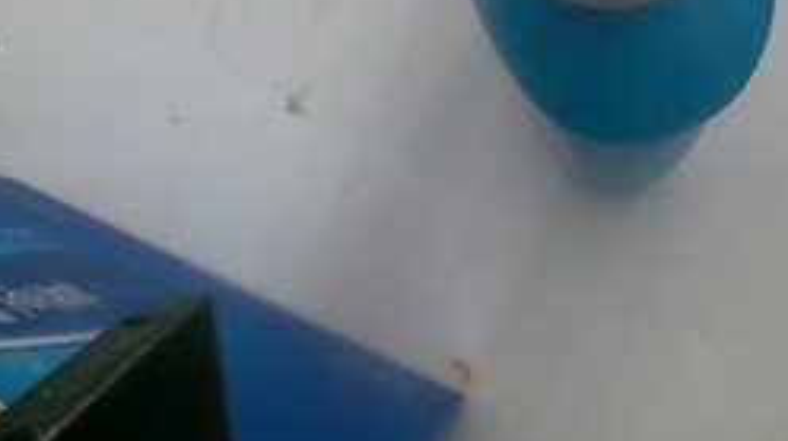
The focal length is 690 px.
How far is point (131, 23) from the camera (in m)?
0.307
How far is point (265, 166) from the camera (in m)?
0.304
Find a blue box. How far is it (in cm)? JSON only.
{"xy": [309, 414], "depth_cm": 21.8}
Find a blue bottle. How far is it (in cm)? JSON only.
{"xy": [618, 20], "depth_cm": 10.7}
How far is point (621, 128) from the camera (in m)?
0.126
